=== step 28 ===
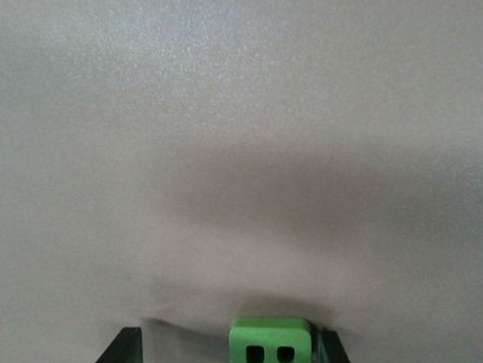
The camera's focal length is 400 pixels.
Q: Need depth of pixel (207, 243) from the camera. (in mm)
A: around 148 millimetres
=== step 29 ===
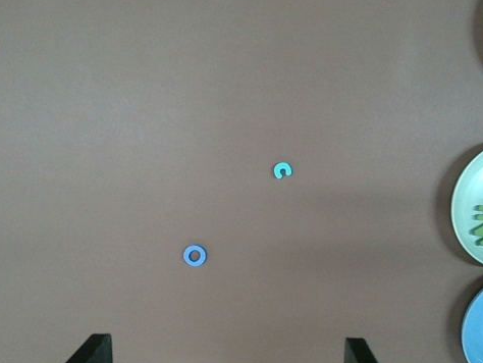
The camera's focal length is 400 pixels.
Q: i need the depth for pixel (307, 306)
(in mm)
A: around 607 millimetres
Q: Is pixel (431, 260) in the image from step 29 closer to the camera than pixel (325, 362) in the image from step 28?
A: no
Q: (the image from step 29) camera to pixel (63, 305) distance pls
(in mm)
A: around 603 millimetres
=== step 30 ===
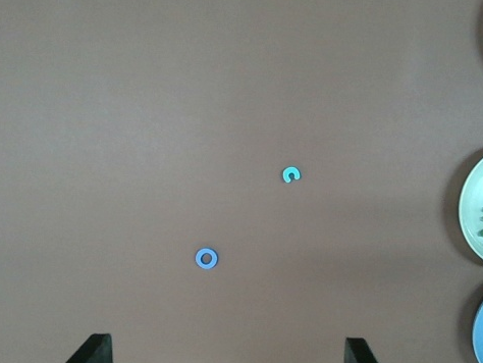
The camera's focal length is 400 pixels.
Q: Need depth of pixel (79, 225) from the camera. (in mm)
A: around 617 millimetres
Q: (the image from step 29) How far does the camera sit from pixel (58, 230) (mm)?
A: around 595 millimetres
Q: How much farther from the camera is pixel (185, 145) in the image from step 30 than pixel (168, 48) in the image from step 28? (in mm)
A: 469 millimetres
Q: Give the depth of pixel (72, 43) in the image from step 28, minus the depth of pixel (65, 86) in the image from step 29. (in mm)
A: -437 millimetres
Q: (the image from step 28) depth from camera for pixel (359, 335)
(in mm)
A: around 146 millimetres
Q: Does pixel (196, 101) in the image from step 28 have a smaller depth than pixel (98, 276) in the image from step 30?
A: yes
